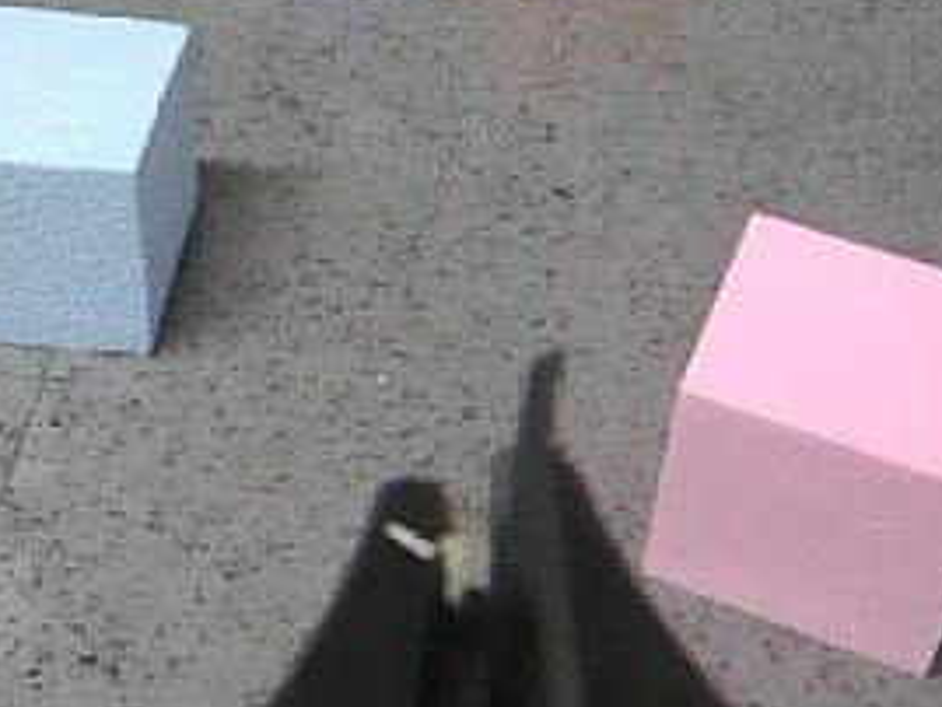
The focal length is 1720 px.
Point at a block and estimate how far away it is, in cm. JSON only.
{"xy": [856, 369], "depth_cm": 34.7}
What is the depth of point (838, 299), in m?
0.362
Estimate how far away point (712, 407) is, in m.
0.340
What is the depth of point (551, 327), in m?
0.437
